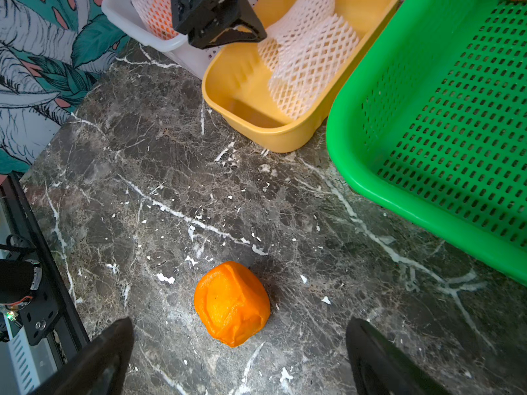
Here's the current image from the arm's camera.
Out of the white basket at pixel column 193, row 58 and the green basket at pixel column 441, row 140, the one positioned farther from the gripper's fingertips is the white basket.
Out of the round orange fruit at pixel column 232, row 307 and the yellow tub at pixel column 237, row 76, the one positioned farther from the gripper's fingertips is the yellow tub.
